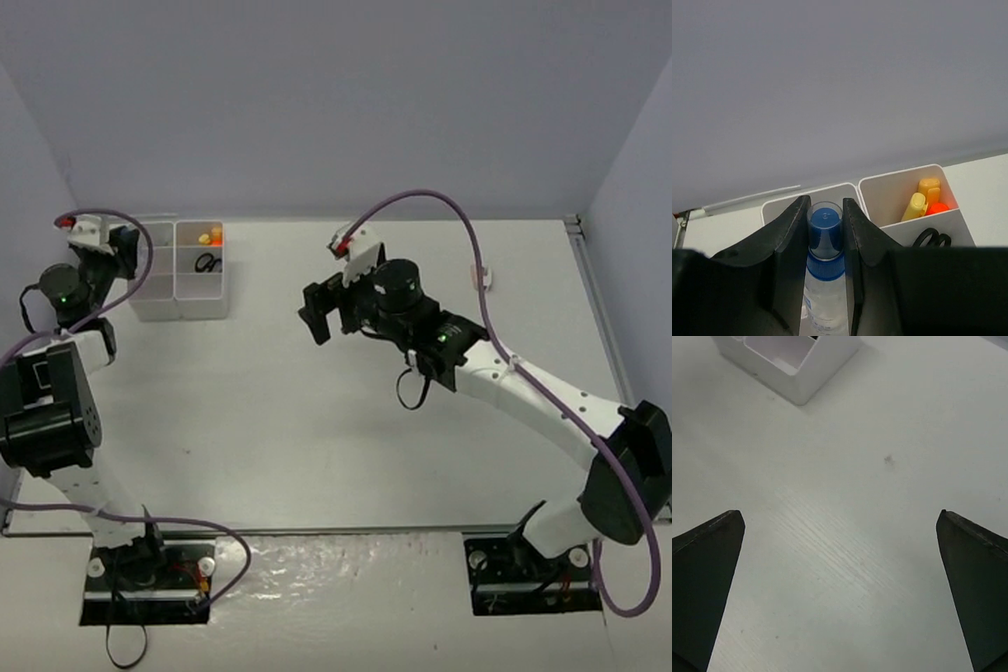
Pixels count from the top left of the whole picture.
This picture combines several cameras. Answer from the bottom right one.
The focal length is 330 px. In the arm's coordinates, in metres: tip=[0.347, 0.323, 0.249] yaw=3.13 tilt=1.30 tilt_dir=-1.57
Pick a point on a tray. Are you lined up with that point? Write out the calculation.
Tray: at (821, 368)
Where the gripper would land if it went straight down: (850, 583)
Offset right in the image ≈ -0.035 m
Offset up in the image ≈ 0.272 m
Image right, in the arm's axes = (cos(yaw), sin(yaw)) = (cos(3.13), sin(3.13)) = (-1.000, 0.012)
Image up, in the arm's axes = (-sin(yaw), cos(yaw)) = (-0.012, -1.000)
Move = offset right · image right + offset up · image up = -0.035 · (-1.000, 0.012) + 0.272 · (-0.012, -1.000) = (0.032, -0.272) m
Goal = tip + move = (0.347, 0.323) + (0.032, -0.272) = (0.379, 0.051) m
Distance to move = √(0.032² + (-0.272)²) = 0.274 m
Lined up (within 0.02 m)? 0.274 ≥ 0.02, so no
